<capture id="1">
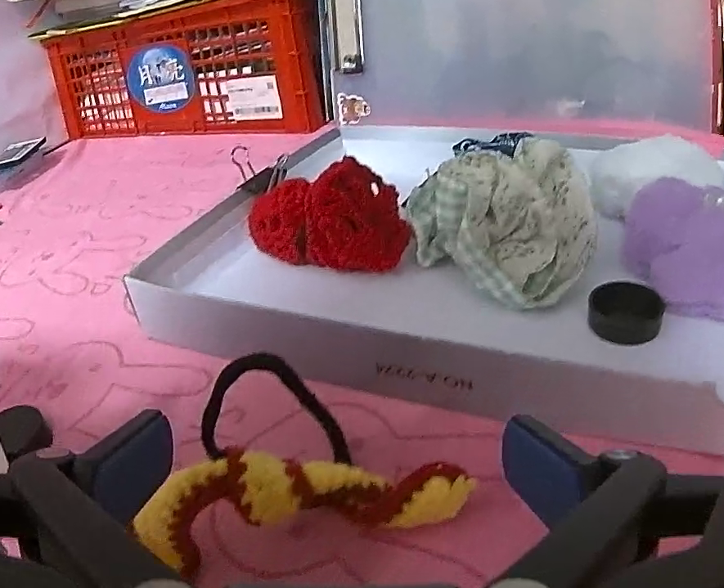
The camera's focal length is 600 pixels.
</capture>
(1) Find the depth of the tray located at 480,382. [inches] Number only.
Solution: 8.0
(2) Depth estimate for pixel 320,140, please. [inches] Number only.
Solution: 16.3
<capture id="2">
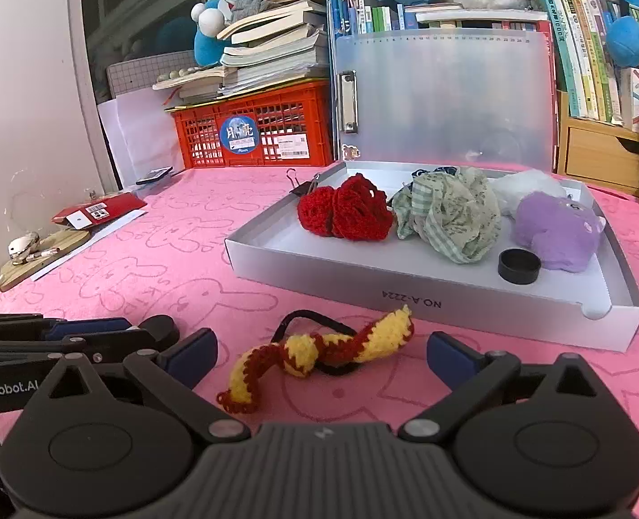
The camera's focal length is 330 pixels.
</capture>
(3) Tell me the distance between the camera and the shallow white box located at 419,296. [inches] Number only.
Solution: 7.4
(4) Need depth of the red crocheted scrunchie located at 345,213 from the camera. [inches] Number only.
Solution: 10.7
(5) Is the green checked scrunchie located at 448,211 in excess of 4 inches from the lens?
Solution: yes
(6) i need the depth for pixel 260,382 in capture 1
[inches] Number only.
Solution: 9.8
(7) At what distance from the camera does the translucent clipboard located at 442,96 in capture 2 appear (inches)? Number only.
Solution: 16.2
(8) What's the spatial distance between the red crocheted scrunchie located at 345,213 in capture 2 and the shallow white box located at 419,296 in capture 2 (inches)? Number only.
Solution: 4.3
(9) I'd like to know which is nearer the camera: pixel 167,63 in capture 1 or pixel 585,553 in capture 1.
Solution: pixel 585,553 in capture 1
